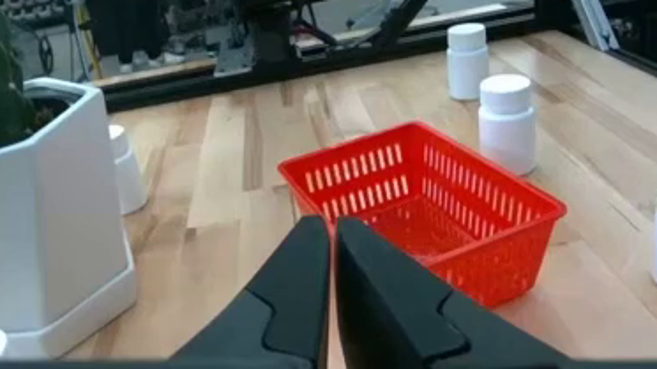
the depth at pixel (592,97)?
A) 810mm
B) 1168mm
C) 561mm
D) 1685mm
-> C) 561mm
From this vantage point, how far off is pixel (6,83)?
A) 151mm
B) 303mm
-> B) 303mm
Depth estimate for pixel (574,186), please.
A) 441mm
B) 118mm
C) 852mm
D) 228mm
-> A) 441mm
What's the difference between how far pixel (219,147) is and how far pixel (611,339) is from the camera?
A) 569mm
B) 267mm
-> B) 267mm
Estimate the distance between the camera and pixel (438,62).
A) 1121mm
B) 693mm
C) 428mm
-> B) 693mm
From the camera, how far is pixel (200,115)?
A) 65mm
B) 305mm
C) 141mm
D) 657mm
-> D) 657mm
How far apart, point to point, are pixel (611,339) and pixel (6,83)?
A) 600mm
B) 354mm
-> B) 354mm
I'm wondering how far pixel (200,115) is from pixel (592,97).
A) 412mm
B) 830mm
C) 205mm
D) 1671mm
-> A) 412mm
